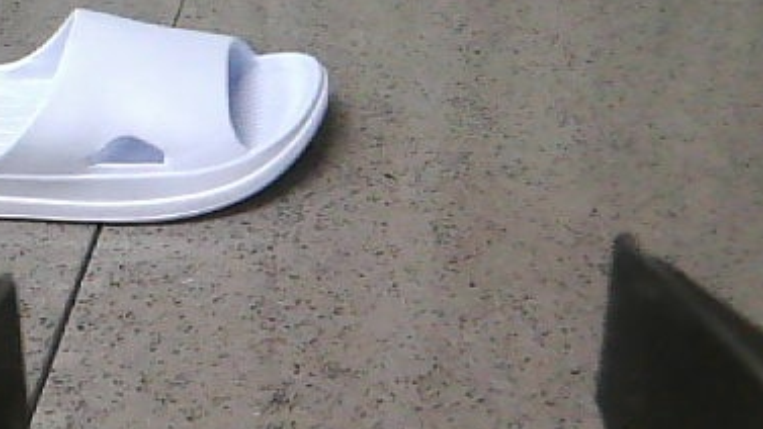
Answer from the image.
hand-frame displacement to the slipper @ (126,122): left 74 mm, down 97 mm and forward 287 mm
